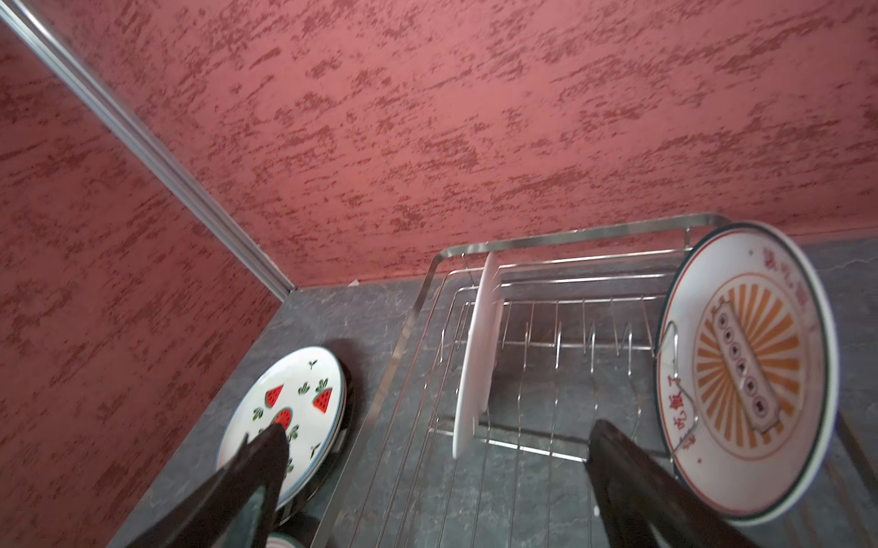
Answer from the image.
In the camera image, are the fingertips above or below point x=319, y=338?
In the camera image, the fingertips are below point x=319, y=338.
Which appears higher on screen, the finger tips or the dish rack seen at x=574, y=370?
In the picture, the dish rack seen at x=574, y=370 appears higher than the finger tips.
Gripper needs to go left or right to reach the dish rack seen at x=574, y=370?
Should be right.
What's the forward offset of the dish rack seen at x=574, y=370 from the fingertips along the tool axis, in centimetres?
The dish rack seen at x=574, y=370 is 20.4 cm ahead.
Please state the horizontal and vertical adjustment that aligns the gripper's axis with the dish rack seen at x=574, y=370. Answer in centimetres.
The gripper should go 15.8 cm right and 16.4 cm down.
